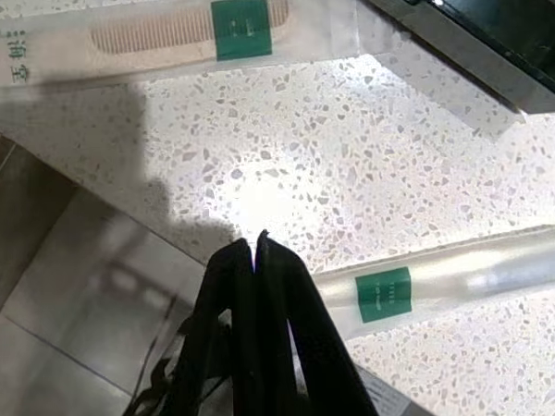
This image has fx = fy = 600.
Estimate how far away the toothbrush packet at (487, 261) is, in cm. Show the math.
Actual size ≈ 3.2 cm
Opposite edges: (482, 238), (495, 297)
Size in the image = √((495 - 482)² + (297 - 238)²) = 60 px
Depth = focal length · actual size / size in the image = 600 · 3.2 / 60 = 32.0 cm
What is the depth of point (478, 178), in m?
0.32
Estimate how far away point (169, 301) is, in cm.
122.6
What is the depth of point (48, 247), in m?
1.19
